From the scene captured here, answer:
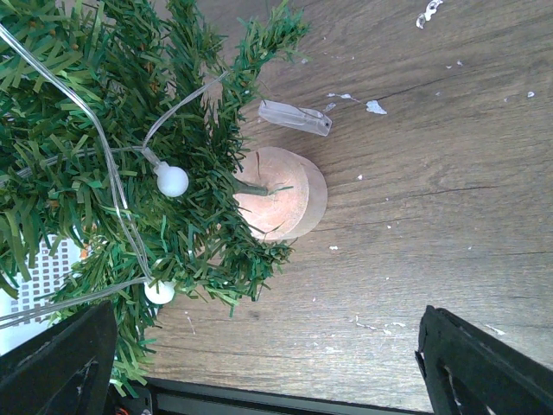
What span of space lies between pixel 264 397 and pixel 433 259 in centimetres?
24.6

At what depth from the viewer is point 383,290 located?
12.93 inches

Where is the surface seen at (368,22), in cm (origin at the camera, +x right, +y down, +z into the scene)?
(9.8, -19.3, 35.0)

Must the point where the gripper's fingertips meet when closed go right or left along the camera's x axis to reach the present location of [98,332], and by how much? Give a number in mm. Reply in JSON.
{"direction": "left", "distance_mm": 44}

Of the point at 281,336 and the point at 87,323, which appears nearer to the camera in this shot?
the point at 87,323

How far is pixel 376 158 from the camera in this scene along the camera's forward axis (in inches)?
13.33

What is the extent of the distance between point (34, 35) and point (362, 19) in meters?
0.329

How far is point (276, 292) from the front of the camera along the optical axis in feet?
1.270

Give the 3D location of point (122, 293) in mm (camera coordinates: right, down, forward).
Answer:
(-72, 41, 158)

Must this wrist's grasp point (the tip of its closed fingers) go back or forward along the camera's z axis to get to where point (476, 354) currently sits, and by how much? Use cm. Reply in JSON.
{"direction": "back", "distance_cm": 2.3}

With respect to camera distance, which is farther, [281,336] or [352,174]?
[281,336]

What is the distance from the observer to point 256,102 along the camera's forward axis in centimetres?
41.5

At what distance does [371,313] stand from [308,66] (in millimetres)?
277

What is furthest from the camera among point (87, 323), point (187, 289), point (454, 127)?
point (454, 127)

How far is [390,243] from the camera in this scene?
0.327 m

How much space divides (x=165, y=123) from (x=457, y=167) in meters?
0.253

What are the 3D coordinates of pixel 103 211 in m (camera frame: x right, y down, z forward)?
(-0.067, 0.002, 0.130)

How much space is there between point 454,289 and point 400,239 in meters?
0.063

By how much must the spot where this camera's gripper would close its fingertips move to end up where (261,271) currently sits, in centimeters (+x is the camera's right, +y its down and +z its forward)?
(-0.8, -0.6, 5.6)

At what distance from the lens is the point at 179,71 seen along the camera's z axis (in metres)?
0.222

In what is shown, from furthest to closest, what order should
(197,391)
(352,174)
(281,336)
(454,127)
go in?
(197,391) > (281,336) > (352,174) > (454,127)

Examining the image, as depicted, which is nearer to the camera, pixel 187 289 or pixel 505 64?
pixel 187 289

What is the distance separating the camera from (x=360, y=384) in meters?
0.334

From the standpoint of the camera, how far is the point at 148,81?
0.185m

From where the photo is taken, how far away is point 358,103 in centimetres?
35.1

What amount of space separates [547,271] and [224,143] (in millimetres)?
272

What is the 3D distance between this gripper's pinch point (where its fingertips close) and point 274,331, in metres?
0.310
